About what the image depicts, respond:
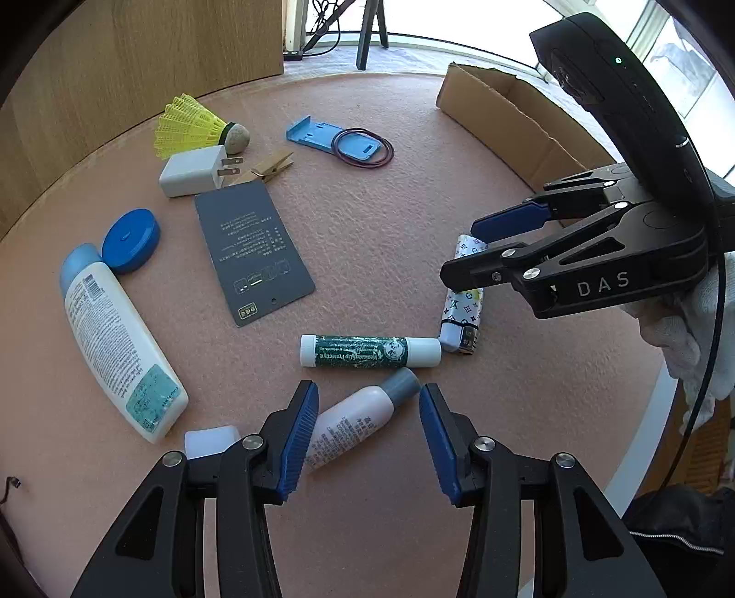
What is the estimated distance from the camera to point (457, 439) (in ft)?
0.258

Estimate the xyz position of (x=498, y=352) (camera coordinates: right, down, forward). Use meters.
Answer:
(0.080, 0.024, 0.160)

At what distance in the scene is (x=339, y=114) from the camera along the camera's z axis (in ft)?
0.755

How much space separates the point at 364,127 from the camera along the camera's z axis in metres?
0.225

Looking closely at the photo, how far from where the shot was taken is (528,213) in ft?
0.501

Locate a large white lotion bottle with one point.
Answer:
(117, 343)

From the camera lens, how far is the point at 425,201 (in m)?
0.197

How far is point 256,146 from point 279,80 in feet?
0.564

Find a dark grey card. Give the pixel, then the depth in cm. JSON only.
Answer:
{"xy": [253, 251], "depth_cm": 15.3}

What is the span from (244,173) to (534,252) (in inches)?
7.28

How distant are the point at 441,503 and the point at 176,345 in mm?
168

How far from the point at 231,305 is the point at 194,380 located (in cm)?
4.6

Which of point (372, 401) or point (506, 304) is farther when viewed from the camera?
point (506, 304)

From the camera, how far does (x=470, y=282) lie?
146 mm

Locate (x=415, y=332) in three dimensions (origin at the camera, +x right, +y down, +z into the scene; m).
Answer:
(0.026, 0.011, 0.156)

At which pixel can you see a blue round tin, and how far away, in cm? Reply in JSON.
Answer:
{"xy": [131, 239], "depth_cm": 13.4}

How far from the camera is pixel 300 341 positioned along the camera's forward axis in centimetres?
14.4

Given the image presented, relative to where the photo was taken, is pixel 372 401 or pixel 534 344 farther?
pixel 534 344

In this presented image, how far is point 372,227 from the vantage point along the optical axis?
179mm

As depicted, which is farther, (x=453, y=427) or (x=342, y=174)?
(x=342, y=174)

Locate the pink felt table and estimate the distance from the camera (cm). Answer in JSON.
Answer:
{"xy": [414, 221], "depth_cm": 18.7}

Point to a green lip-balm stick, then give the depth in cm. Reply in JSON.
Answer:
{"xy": [370, 351], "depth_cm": 13.3}

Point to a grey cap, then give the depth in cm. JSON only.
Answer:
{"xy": [401, 387], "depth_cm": 12.9}
